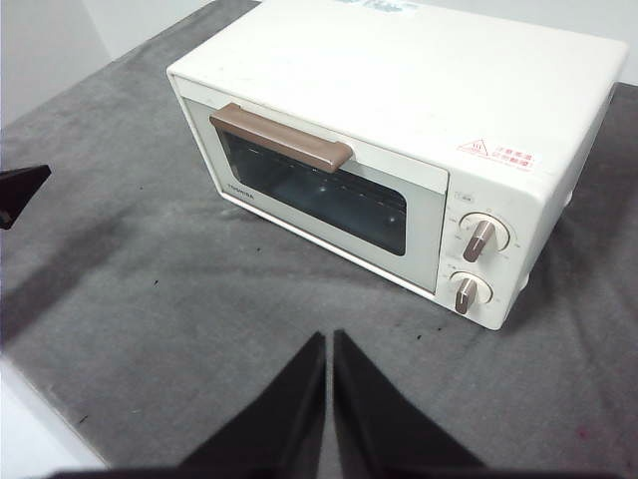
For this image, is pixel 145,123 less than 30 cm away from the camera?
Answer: no
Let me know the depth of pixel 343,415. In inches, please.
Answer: Its depth is about 4.0 in.
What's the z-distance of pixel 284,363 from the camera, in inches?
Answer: I'd estimate 17.6 in.
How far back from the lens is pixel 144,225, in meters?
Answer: 0.592 m, roughly.
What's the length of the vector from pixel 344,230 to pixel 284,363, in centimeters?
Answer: Estimated: 14.7 cm.
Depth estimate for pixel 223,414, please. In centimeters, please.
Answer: About 42.2 cm from the camera.
